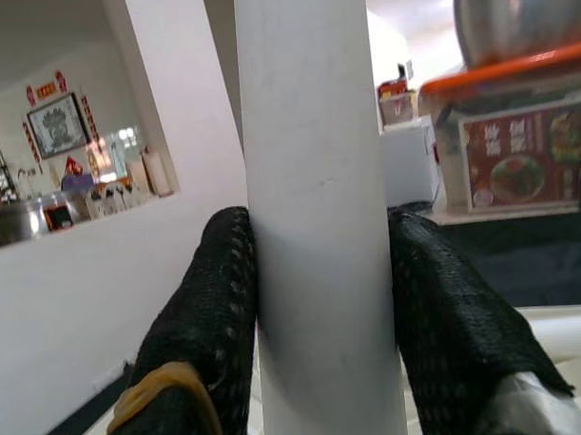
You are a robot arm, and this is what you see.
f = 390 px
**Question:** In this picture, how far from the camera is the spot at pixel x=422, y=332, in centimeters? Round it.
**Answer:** 7 cm from the camera.

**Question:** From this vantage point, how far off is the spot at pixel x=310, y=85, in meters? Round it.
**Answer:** Looks like 0.08 m.

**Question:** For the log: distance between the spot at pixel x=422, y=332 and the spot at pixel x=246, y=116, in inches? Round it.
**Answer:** It comes to 2 in.

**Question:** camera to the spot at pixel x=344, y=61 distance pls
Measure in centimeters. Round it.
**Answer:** Close to 8 cm.

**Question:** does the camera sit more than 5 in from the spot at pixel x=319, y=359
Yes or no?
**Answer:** No

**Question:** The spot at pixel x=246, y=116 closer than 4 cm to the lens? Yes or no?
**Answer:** No

